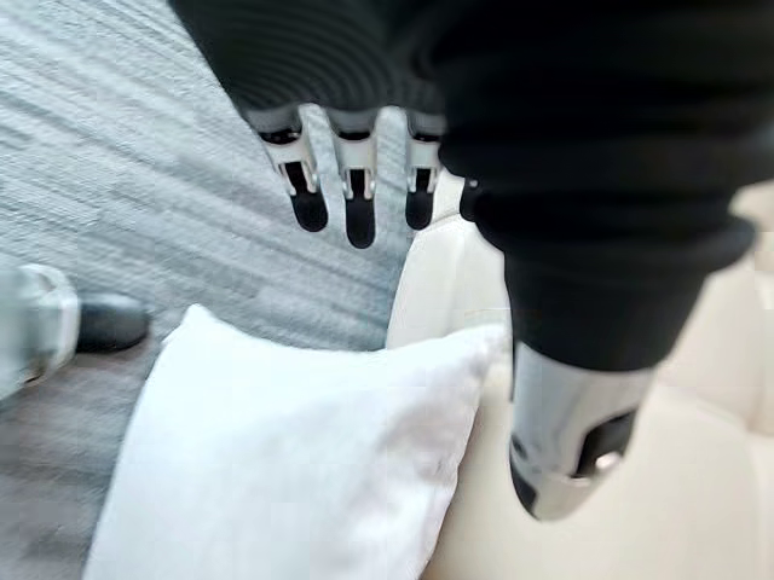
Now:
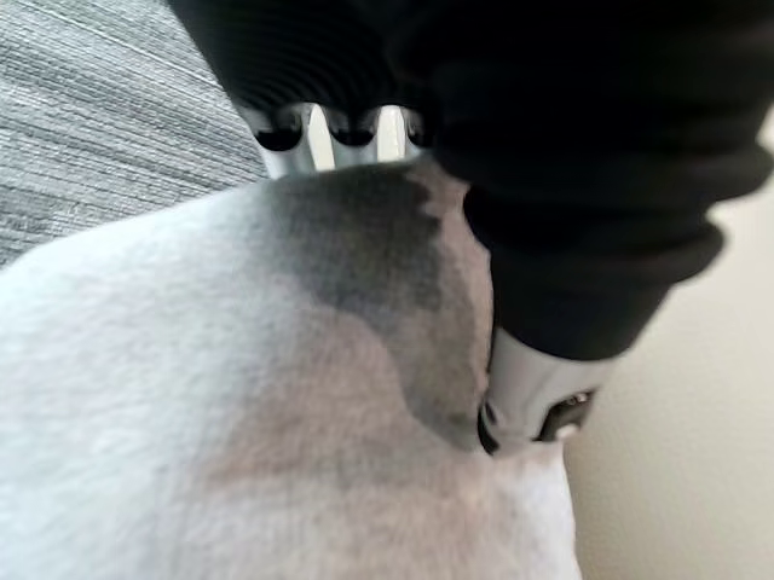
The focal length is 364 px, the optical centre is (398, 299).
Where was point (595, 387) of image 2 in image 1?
on the gripper
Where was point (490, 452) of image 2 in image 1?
on the gripper
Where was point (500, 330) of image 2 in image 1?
on the gripper
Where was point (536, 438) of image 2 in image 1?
on the gripper
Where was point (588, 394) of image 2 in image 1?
on the gripper
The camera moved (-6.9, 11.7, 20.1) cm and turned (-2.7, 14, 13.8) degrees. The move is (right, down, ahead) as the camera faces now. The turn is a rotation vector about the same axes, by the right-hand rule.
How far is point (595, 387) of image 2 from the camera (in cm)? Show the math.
In image 1: it moves with the camera, so can't triangulate
Depth by eye ≈ 7.2 cm
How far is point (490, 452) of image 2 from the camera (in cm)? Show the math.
In image 1: it moves with the camera, so can't triangulate
Depth by eye ≈ 10.3 cm
